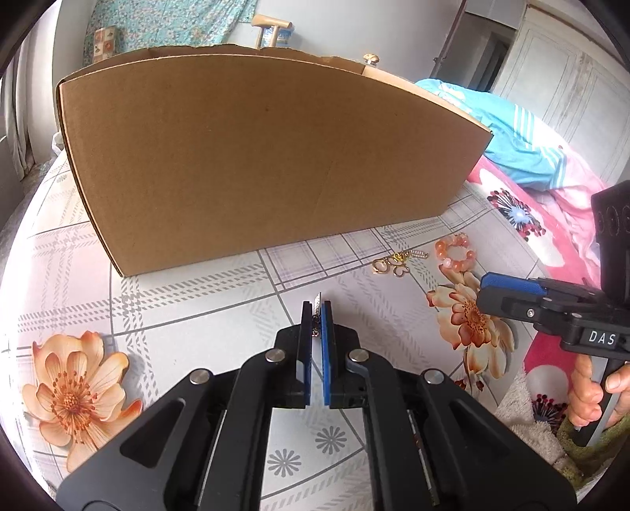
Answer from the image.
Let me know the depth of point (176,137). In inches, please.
2.8 in
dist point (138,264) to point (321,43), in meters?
2.326 m
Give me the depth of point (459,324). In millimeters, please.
153 mm
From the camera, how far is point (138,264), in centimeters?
10.9 cm
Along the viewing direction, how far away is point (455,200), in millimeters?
272 mm
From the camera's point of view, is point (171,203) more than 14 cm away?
No
